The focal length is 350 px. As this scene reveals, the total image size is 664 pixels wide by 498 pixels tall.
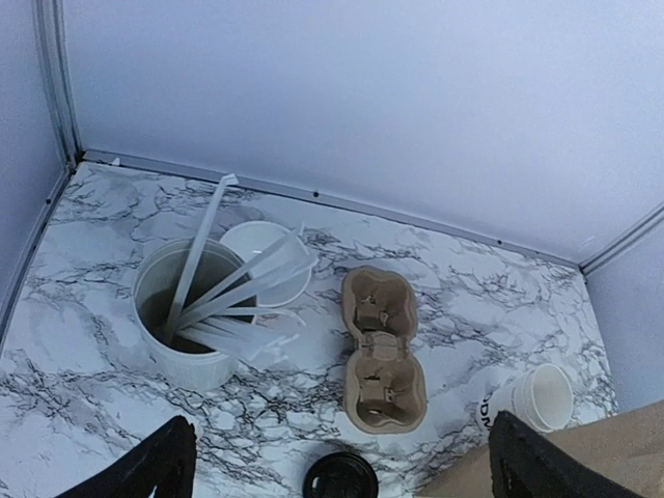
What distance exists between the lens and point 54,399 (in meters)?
0.28

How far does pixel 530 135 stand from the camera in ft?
1.57

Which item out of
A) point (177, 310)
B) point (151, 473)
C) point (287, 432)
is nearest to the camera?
point (151, 473)

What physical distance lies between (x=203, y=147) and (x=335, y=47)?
256 mm

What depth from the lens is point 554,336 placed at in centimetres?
60.2

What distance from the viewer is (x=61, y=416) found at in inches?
10.83

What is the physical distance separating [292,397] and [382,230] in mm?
311

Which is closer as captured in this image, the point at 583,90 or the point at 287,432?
the point at 287,432

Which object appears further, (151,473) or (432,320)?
(432,320)

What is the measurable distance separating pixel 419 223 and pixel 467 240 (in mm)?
107

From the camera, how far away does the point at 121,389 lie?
0.32 meters

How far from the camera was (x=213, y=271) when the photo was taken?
30.8cm

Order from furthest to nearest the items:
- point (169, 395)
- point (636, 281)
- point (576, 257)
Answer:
point (576, 257), point (636, 281), point (169, 395)

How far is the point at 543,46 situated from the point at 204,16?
43.2cm

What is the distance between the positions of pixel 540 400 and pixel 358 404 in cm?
23.8

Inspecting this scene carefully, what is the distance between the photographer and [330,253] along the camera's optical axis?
51.9 centimetres

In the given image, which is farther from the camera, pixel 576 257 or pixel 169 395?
pixel 576 257

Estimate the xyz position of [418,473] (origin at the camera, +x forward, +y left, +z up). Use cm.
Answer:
(38.3, -10.3, -27.9)

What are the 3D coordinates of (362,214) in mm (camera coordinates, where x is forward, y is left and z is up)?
(584, -41, 70)

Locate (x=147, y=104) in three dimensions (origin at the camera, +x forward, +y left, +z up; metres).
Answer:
(0.425, 0.276, 0.219)

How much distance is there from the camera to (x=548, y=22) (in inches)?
12.75

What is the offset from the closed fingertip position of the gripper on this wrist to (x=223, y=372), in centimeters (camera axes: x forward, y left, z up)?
(21.9, 11.1, -5.9)

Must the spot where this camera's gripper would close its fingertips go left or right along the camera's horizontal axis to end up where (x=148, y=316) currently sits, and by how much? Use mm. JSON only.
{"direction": "left", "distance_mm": 184}

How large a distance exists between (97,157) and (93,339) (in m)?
0.32

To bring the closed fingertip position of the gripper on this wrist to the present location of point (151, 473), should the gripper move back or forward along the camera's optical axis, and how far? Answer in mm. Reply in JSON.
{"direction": "back", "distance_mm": 26}

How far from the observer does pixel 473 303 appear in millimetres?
568

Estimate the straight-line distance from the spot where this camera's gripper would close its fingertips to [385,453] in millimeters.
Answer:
355
